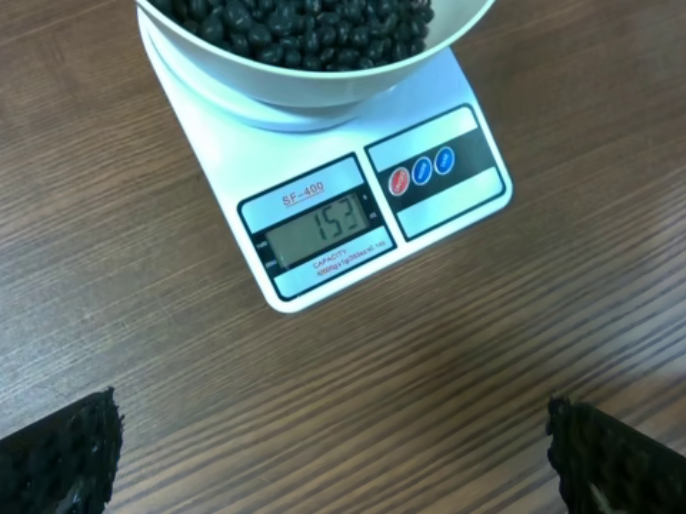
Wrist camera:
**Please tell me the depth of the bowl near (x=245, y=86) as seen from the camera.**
Approx. 180 millimetres.

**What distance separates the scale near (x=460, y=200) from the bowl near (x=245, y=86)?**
Approx. 133 millimetres.

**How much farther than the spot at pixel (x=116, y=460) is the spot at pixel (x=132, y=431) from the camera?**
Approx. 135 millimetres.

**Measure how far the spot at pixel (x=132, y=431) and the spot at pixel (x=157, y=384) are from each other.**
Approx. 26 millimetres.

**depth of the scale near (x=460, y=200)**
Approx. 256 millimetres.

